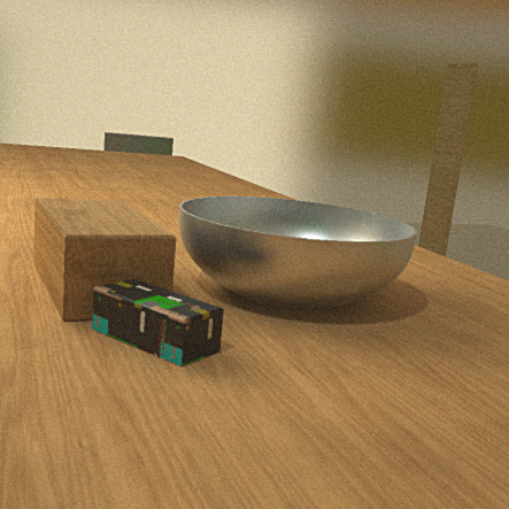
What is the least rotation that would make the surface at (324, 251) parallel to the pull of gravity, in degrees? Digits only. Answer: 2
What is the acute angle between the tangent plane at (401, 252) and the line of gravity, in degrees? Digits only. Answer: 5
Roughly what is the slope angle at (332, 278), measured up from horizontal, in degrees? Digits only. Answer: 66
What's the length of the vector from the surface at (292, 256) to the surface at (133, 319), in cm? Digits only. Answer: 8.6
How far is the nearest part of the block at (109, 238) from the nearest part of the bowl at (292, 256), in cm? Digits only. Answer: 1.5
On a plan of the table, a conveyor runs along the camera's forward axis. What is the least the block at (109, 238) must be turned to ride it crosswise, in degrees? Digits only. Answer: 64
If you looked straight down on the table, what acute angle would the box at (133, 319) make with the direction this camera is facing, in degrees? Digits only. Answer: 54
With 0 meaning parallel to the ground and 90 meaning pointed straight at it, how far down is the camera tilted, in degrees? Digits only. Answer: 13
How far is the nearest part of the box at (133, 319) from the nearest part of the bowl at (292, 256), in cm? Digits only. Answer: 4.1
